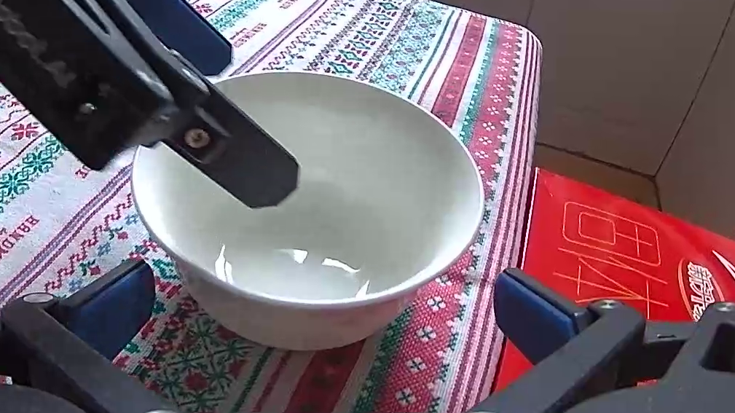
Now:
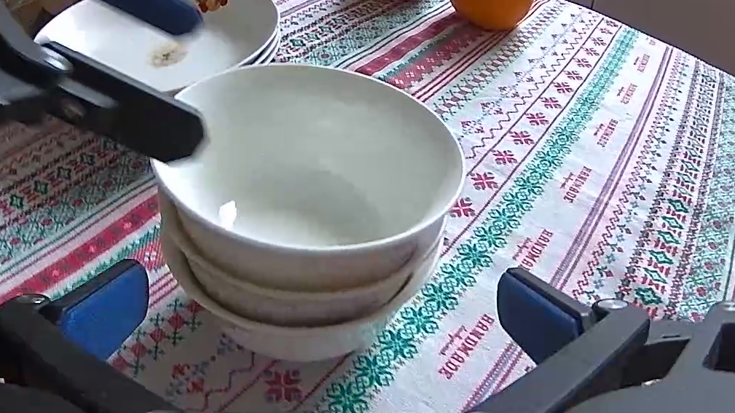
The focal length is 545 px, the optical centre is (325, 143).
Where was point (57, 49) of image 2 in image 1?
moved
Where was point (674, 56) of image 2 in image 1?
out of view
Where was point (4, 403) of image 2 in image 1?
on the gripper
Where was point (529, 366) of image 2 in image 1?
out of view
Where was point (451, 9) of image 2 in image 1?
out of view
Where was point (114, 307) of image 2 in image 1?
on the gripper
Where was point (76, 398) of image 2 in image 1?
on the gripper
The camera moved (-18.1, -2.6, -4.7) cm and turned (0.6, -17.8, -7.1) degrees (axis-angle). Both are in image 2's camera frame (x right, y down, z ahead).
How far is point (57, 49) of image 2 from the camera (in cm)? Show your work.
Same point in image 1: it moved, so can't triangulate
Depth ≈ 12.8 cm
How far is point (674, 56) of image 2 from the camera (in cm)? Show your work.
Same point in image 1: out of view, so can't triangulate
Depth ≈ 45.1 cm
